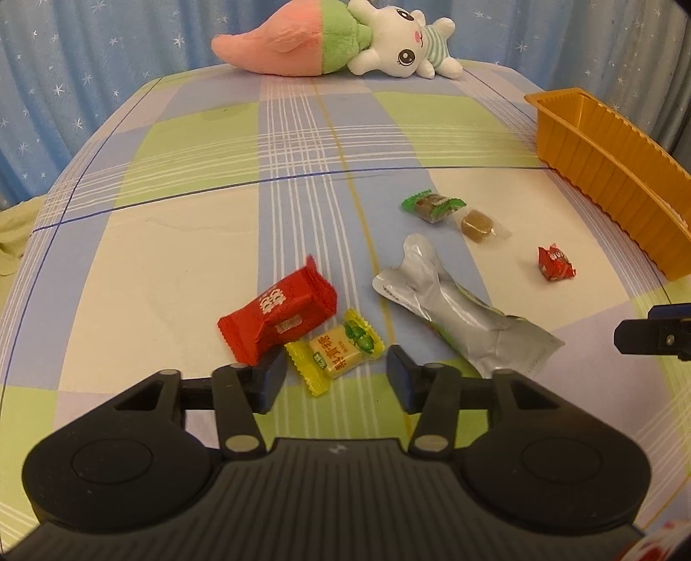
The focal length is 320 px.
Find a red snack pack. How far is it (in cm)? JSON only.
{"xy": [303, 298], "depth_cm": 16.1}
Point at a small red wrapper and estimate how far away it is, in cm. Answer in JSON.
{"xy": [555, 267], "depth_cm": 18.8}
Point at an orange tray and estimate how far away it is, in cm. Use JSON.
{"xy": [584, 154], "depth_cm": 22.7}
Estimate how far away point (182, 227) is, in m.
0.23
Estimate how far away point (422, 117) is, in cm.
33.4
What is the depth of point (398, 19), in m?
0.35
